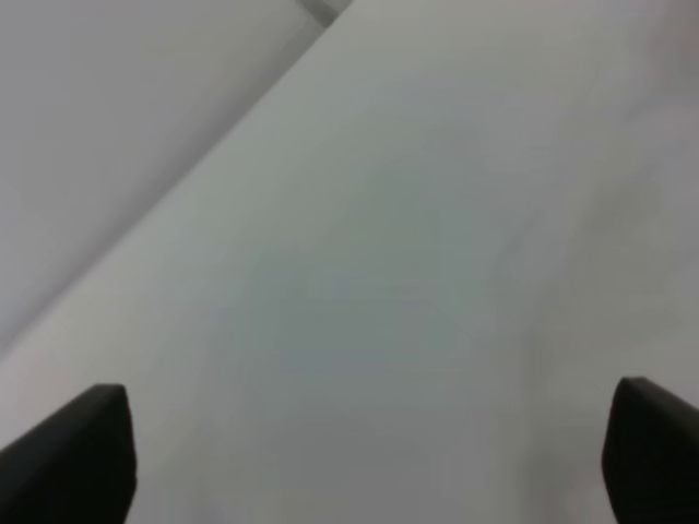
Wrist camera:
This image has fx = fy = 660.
[request] distance camera the point at (x=56, y=246)
In mm, please. Tell me briefly.
[reply] Around 514 mm.
[request] depth of the point at (x=583, y=397)
In mm, please. Answer in a sentence.
[reply] The depth is 195 mm.
[request] What's the 3D distance the point at (x=442, y=47) to the point at (x=341, y=140)? In mm, please. Tell me briefly.
[reply] Somewhere around 64 mm.
